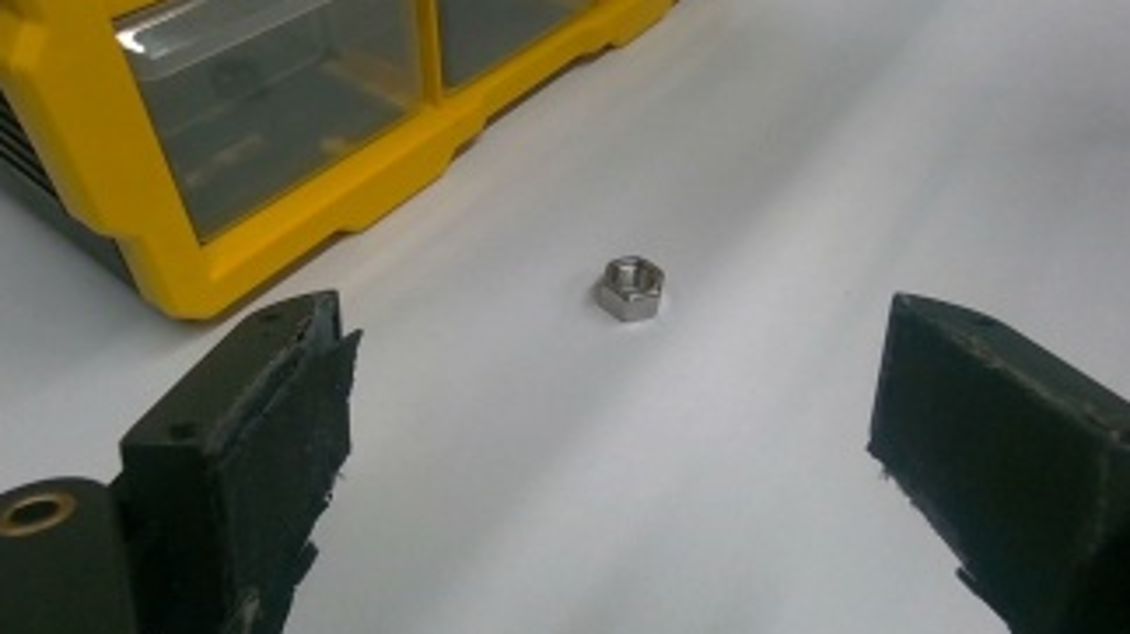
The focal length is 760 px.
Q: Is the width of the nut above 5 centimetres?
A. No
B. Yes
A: A.
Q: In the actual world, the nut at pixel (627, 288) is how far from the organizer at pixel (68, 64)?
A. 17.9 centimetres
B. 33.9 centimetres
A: A.
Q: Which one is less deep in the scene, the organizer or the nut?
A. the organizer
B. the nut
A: A.
